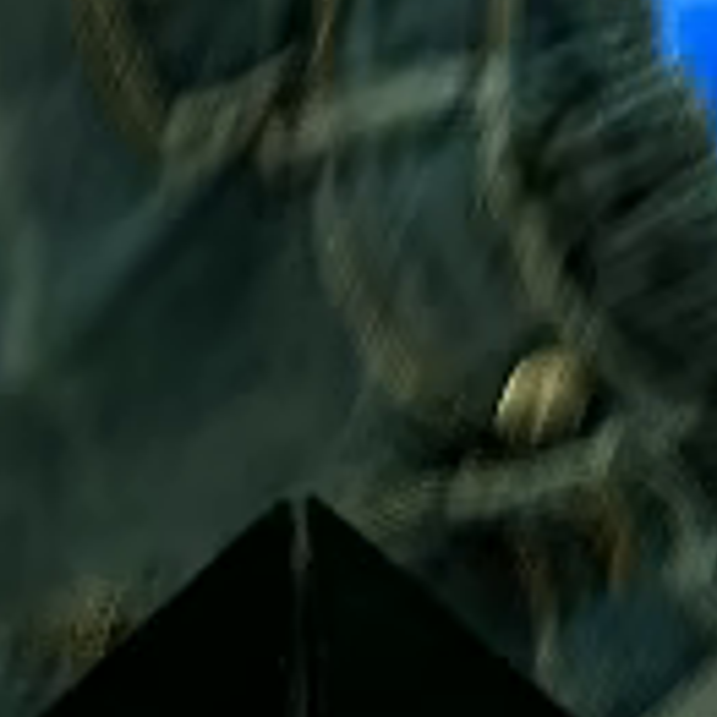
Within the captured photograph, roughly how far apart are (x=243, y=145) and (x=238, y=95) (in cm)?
1.1

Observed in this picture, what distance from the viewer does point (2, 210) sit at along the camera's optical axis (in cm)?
29.2

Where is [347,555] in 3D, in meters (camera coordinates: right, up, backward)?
(-0.001, -0.023, -0.145)

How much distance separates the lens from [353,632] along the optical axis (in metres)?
0.12

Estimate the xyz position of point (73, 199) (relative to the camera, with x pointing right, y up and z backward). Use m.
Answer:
(-0.066, 0.037, -0.287)

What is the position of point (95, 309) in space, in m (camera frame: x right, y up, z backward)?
(-0.061, 0.011, -0.287)

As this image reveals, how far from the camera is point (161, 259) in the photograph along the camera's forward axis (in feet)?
0.93

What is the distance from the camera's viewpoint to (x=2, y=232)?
293 millimetres

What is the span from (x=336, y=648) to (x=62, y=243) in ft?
0.62

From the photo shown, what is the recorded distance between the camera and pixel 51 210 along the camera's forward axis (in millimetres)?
289

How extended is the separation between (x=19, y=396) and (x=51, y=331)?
0.02 metres

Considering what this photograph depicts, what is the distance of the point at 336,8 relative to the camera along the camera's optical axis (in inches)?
10.49

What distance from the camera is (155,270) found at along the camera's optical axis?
0.929 ft

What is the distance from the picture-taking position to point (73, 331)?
289 millimetres

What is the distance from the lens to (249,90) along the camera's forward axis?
0.27 meters
